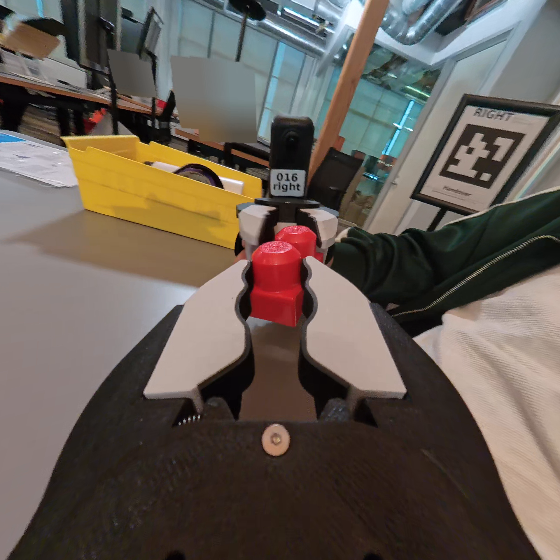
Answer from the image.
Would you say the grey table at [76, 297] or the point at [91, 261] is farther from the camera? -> The point at [91, 261].
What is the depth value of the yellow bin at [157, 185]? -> 35.9 centimetres.
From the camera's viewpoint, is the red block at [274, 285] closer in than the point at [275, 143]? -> Yes.
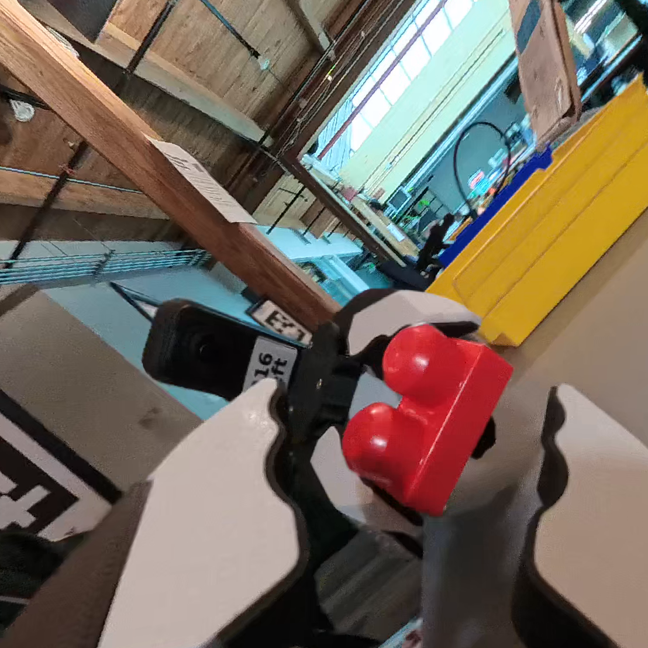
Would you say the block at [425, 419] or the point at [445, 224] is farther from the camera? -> The point at [445, 224].
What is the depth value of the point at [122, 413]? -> 439.1 centimetres.
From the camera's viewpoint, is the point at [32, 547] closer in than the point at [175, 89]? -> Yes.
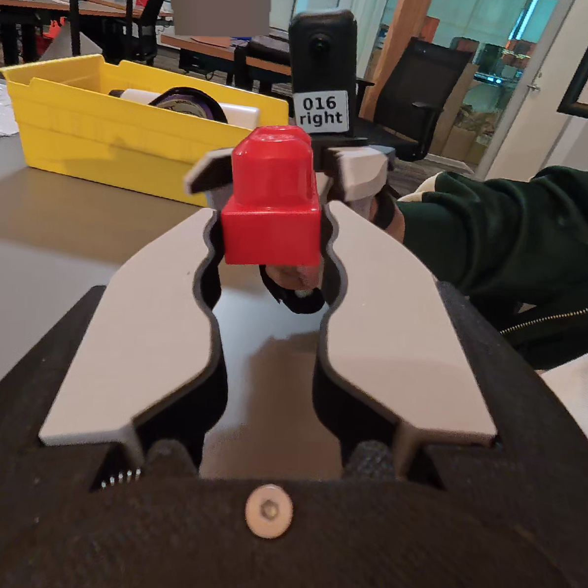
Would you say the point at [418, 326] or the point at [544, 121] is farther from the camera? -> The point at [544, 121].
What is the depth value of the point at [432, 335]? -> 8.3 centimetres.
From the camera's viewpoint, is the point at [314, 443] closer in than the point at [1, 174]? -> Yes.
